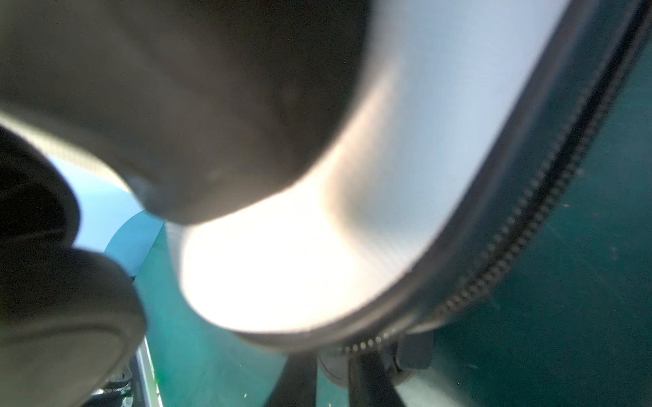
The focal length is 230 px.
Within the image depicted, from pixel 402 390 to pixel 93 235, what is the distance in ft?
2.16

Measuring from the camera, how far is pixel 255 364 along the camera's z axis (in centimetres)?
21.4

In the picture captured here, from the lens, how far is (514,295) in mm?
125

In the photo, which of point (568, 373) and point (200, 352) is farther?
point (200, 352)

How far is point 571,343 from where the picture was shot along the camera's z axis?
4.23 inches

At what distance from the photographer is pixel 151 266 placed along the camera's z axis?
0.46 meters

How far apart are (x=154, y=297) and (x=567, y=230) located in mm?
530

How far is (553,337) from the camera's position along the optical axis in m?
0.11

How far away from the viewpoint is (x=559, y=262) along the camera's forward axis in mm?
119

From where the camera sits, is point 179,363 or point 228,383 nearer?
point 228,383

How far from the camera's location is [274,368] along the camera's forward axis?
0.20 metres

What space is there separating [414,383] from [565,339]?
7.9cm

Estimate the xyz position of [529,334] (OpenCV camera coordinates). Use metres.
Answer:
(0.104, 0.068, 0.116)

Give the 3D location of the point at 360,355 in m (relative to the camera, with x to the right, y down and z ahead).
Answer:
(0.010, 0.045, 0.067)

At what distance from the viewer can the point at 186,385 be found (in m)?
0.26

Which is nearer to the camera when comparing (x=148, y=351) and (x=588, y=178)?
(x=588, y=178)

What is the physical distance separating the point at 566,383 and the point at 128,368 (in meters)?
0.48
